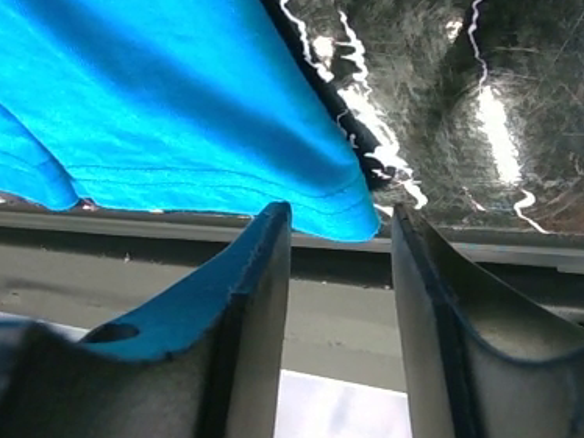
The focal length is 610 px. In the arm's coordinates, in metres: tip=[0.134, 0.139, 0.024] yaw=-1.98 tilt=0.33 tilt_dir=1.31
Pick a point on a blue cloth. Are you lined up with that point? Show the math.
Blue cloth: at (61, 41)
Where the gripper would land: (357, 169)
Error right in the picture ≈ -0.070 m
Error up in the picture ≈ 0.032 m
Picture right, in the arm's axes = (cos(yaw), sin(yaw)) = (cos(-1.98), sin(-1.98)) = (-0.398, -0.917)
Picture up, in the arm's axes = (-sin(yaw), cos(yaw)) = (0.917, -0.398)
Move = error right × picture right + error up × picture up = -0.070 × (-0.398, -0.917) + 0.032 × (0.917, -0.398) = (0.057, 0.051) m
New position = tip + move = (0.134, 0.139) + (0.057, 0.051) = (0.191, 0.190) m
Distance to move = √(0.057² + 0.051²) = 0.076 m
Lined up (within 0.02 m)? 0.076 ≥ 0.02, so no
